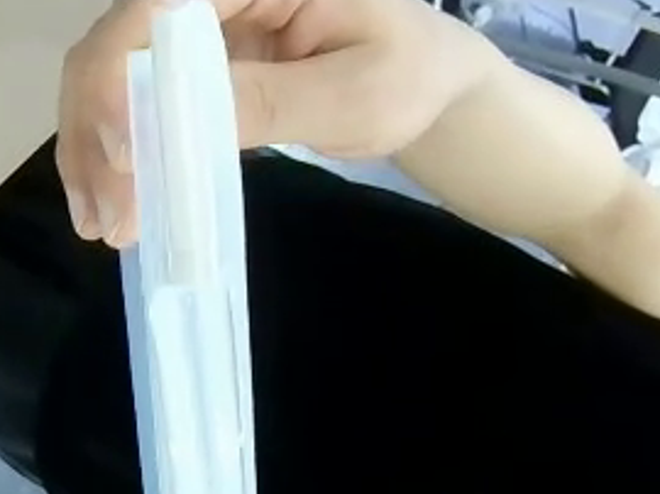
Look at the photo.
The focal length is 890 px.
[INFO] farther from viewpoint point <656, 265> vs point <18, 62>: Point <18, 62>
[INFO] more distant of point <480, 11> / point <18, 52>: Point <480, 11>
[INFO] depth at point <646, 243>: 47.8 centimeters
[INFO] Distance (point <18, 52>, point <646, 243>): 40.4 centimeters
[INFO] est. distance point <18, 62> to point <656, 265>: 41.2 centimeters
